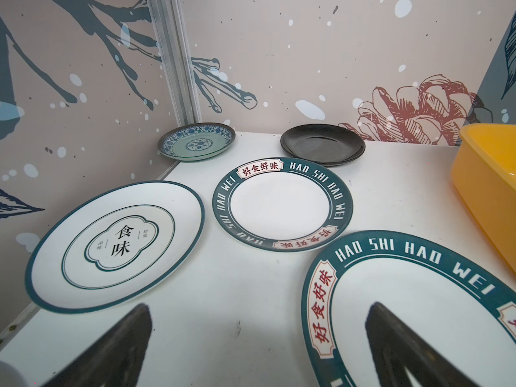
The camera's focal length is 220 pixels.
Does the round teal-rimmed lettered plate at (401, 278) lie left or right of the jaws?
right

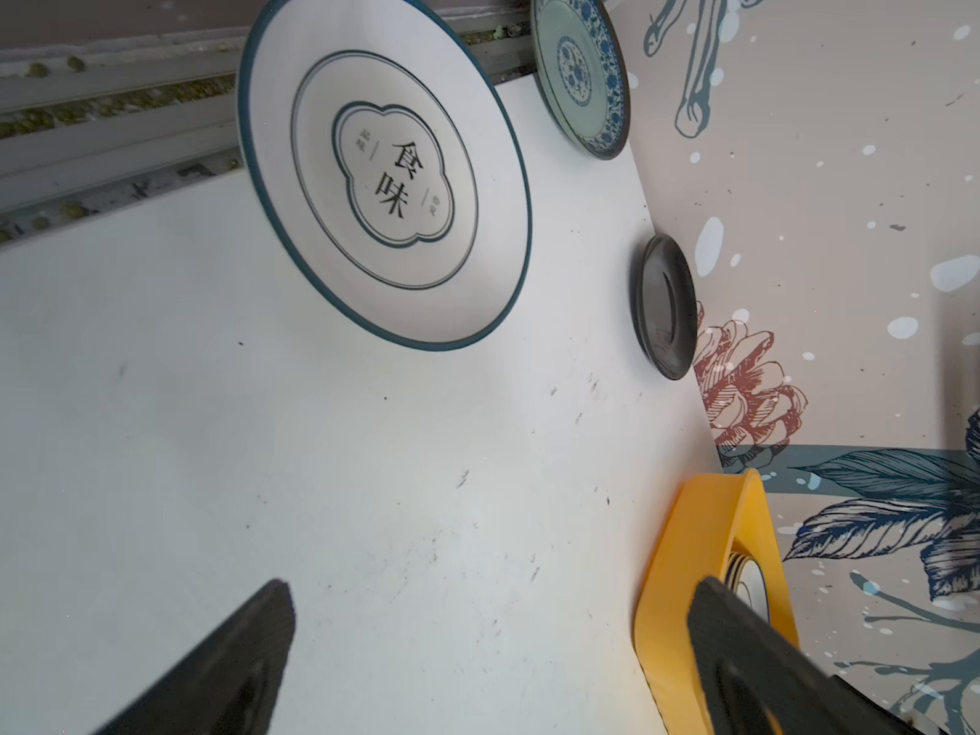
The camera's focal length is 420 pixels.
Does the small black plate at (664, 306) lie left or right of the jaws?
right

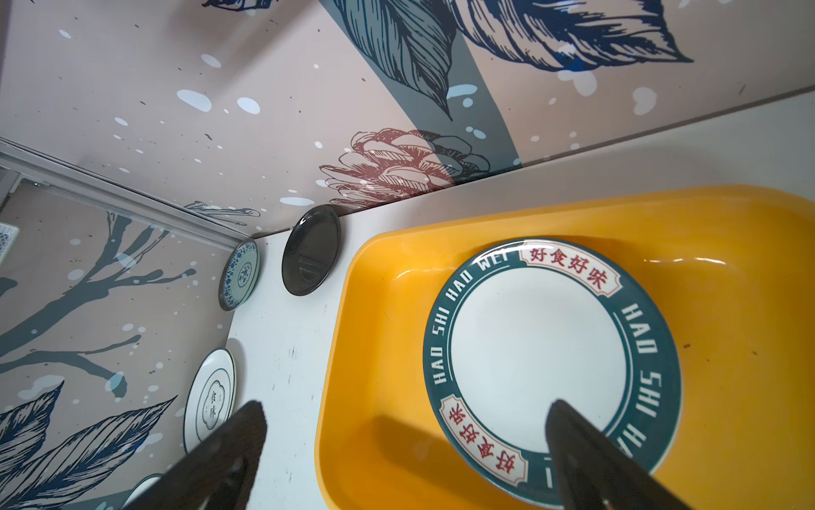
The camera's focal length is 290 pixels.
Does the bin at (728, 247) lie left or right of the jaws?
right

